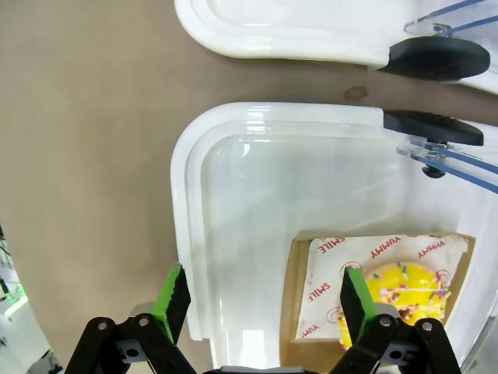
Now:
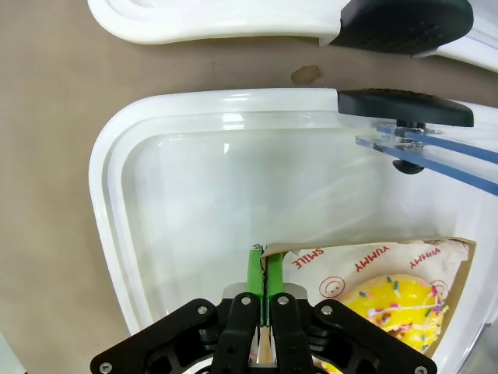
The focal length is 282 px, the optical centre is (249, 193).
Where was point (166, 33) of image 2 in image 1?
[248, 51]
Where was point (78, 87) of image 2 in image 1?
[154, 86]
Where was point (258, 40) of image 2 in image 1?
[318, 61]
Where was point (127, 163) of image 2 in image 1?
[206, 156]
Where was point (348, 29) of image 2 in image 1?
[395, 62]
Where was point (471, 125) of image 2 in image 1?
[481, 144]
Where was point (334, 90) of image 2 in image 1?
[381, 110]
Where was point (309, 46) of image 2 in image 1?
[358, 70]
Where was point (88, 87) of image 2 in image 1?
[164, 87]
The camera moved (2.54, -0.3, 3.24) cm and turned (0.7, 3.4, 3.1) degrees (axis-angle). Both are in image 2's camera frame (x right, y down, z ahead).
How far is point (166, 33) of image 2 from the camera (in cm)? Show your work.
In image 1: (248, 51)
Lens distortion: too large to triangulate
Estimated depth ≈ 11.2 cm
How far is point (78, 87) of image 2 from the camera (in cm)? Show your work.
In image 1: (154, 86)
Lens distortion: too large to triangulate
Estimated depth ≈ 14.3 cm
